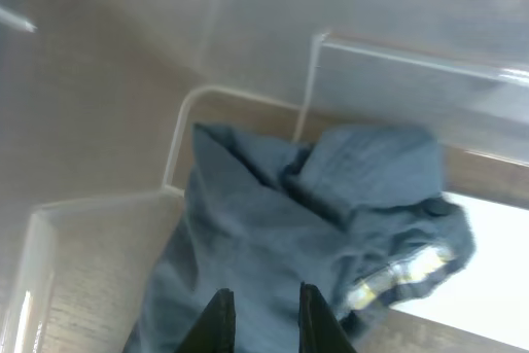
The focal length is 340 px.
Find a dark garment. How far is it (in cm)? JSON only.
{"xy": [325, 214], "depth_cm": 15.2}
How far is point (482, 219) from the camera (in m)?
0.180
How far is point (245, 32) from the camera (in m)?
0.210
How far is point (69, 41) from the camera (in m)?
0.237
